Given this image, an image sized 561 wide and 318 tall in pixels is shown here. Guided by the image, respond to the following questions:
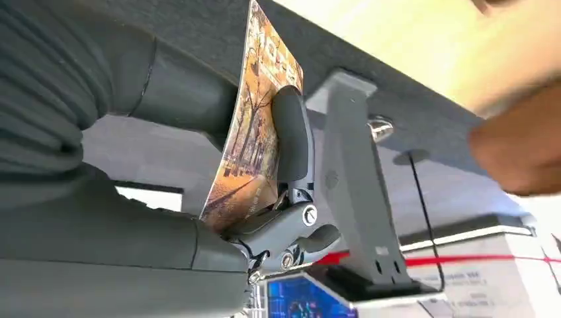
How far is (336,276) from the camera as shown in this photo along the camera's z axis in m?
1.050

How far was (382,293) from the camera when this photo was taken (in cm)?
94.3

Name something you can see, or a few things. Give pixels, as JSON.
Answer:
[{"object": "card", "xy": [255, 125]}]
